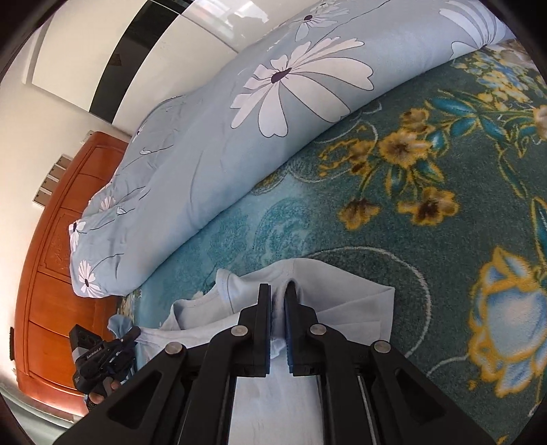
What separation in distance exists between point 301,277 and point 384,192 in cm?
9.0

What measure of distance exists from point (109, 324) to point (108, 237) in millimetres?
325

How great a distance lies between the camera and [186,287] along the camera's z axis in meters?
0.307

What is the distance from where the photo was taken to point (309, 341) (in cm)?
7.5

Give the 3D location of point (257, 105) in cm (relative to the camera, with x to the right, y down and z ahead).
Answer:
(-1.7, -15.0, 20.9)

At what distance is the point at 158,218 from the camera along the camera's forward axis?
373 millimetres

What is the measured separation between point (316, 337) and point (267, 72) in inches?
13.46

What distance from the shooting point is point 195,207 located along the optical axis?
27.9cm

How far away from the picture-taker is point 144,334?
267mm

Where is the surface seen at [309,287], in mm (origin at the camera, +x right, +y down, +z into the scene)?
(27, 38, 150)

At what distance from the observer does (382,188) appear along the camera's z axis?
0.138 m

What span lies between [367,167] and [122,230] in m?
0.800

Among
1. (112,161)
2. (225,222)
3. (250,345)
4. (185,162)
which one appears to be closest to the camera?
(250,345)

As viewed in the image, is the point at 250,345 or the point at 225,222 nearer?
the point at 250,345

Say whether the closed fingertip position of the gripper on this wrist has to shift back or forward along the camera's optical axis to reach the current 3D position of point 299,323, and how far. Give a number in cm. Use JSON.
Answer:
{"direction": "back", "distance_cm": 4.2}

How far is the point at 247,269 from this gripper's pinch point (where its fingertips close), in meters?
0.090

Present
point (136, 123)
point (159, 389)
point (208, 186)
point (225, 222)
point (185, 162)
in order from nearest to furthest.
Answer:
point (159, 389) → point (208, 186) → point (225, 222) → point (185, 162) → point (136, 123)

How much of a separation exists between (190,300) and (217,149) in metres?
0.210

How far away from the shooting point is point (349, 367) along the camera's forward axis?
0.183ft

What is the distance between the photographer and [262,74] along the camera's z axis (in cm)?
26.1

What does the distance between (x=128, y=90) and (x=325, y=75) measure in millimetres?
1706

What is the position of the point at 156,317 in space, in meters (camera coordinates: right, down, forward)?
(-0.252, 0.176, 0.378)

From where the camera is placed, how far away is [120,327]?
1.585 ft

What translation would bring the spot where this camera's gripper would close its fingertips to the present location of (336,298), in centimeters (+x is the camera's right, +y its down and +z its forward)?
(4.2, 0.6, 0.5)

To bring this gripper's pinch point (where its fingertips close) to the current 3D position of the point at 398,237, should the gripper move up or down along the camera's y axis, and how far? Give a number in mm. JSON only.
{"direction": "up", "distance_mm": 35}

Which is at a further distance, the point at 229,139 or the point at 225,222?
the point at 225,222

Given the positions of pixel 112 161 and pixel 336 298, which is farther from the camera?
pixel 112 161
